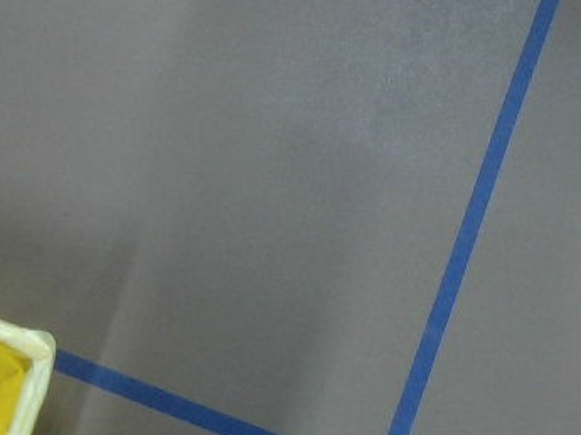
(1) How far away does point x=66, y=231 sit from the point where this was shot in cm? Roughly is fine.
Solution: About 42 centimetres
(2) How far is point x=307, y=120 located from point x=66, y=231 in cm? Roughly is fine.
Solution: About 14 centimetres
(3) Depth to point x=332, y=420, please. Use cm. Roughly is fine.
Solution: About 40 centimetres
(4) Find the distance between point x=307, y=120 and the camera. Use cm. Roughly is fine.
Solution: About 42 centimetres
(5) Give me the range from the camera to point x=41, y=220. Use cm. Roughly is fine.
Solution: About 42 centimetres
(6) Estimate the distance from the camera to point x=575, y=39. Use cm. Roughly is fine.
Solution: About 43 centimetres
(7) From where this photo was taken, how far away is point x=253, y=142 in cm? Roughly is fine.
Solution: About 42 centimetres
(8) What's the 3D distance point x=332, y=420 to point x=421, y=199 in cm? Roughly is fine.
Solution: About 12 centimetres
